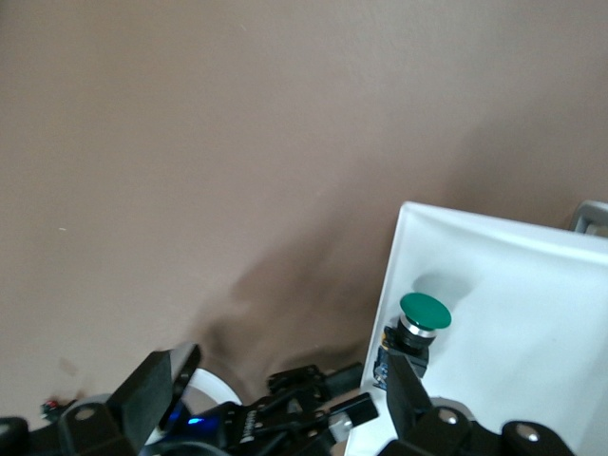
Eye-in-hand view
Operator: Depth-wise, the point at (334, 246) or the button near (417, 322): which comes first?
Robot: The button near (417, 322)
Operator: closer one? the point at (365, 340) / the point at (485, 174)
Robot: The point at (485, 174)
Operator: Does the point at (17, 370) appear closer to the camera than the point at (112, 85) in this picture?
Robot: No
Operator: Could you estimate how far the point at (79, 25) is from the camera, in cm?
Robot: Roughly 36.7 centimeters
